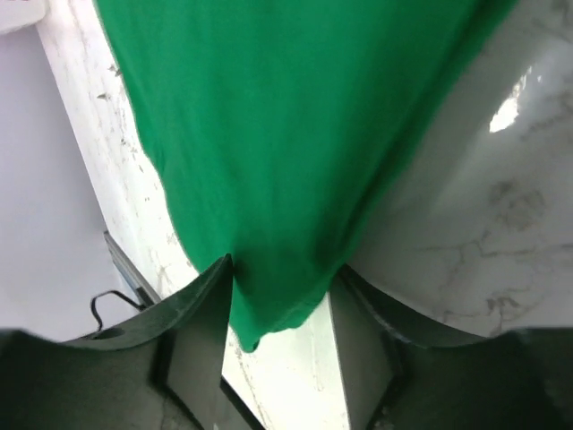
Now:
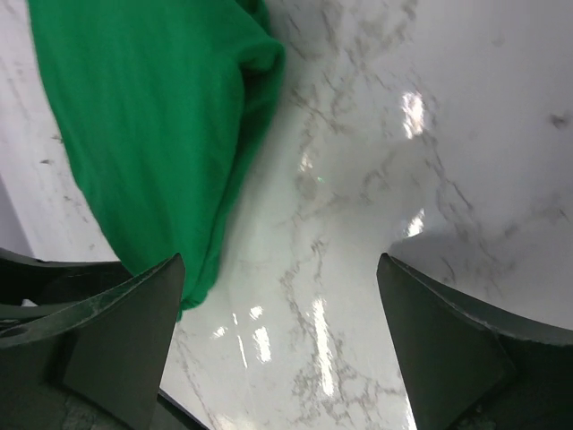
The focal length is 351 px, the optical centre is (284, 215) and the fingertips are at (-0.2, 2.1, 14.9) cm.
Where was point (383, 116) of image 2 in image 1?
out of view
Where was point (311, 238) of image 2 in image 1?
[490, 288]
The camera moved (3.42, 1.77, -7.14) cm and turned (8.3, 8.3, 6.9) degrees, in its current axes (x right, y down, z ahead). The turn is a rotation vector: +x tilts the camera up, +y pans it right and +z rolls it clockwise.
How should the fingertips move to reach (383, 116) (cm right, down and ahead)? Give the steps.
Match in image 1: out of view, so can't triangulate
Estimated depth ≈ 12.9 cm
Right of the camera = (x - centre x) * depth / focal length = (383 - 284) * 12.9 / 351 = 3.6 cm
Down from the camera = (y - centre y) * depth / focal length = (116 - 215) * 12.9 / 351 = -3.6 cm
Offset = (right, down, depth) - fingertips = (3.6, -3.6, 12.9) - (-0.2, 2.1, 14.9) = (3.8, -5.7, -2.0) cm
Is that point where the fingertips would close? no
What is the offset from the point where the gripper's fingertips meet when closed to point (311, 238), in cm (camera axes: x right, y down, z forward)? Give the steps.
Match in image 1: (490, 288)
Lens distortion: small
Without the rotation = (490, 288) rotated by (-8.3, -8.3, -6.9) degrees = (442, 314)
Disparity in x = 442 - 311 = 131 px
Pixels from centre = 442 - 284 = 158 px
Depth = (focal length * move right - pixels from centre * move ahead) / disparity = (351 * 3.42 - 158 * (-7.14)) / 131 = (1200.42 - (-1128.12)) / 131 = 2328.54 / 131 = 17.8 cm
Right of the camera = (x - centre x) * depth / focal length = (311 - 284) * 17.8 / 351 = 1.4 cm
Down from the camera = (y - centre y) * depth / focal length = (238 - 215) * 17.8 / 351 = 1.2 cm
Offset = (right, down, depth) - fingertips = (1.4, 1.2, 17.8) - (-0.2, 2.1, 14.9) = (1.6, -0.9, 2.9) cm
Is that point where the fingertips would close? no
